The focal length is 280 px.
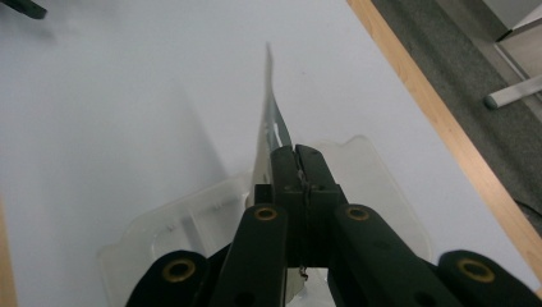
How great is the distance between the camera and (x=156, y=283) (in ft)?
0.174

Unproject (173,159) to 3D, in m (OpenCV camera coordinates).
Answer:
(-0.112, 0.007, 0.320)

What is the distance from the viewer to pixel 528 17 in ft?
4.312

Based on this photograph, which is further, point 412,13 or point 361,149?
point 412,13

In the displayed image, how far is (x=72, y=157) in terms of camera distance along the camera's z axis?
1.003ft

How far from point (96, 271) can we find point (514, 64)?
6.008ft

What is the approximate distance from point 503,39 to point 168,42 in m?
1.696

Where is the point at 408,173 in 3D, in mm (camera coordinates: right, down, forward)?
(177, 26, 355)

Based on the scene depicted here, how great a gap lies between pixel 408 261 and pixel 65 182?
346 mm

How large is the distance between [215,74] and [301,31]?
146 millimetres

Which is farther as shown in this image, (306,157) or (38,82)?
(38,82)

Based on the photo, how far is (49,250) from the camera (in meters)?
0.274

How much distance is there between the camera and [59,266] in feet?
0.889

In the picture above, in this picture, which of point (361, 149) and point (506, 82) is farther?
point (506, 82)

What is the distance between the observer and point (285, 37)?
1.310 ft

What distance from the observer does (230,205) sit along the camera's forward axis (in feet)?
1.015

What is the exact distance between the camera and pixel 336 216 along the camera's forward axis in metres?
0.072

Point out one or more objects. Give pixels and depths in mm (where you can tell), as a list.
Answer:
- pouch [271,125]
- container [192,216]: 300 mm
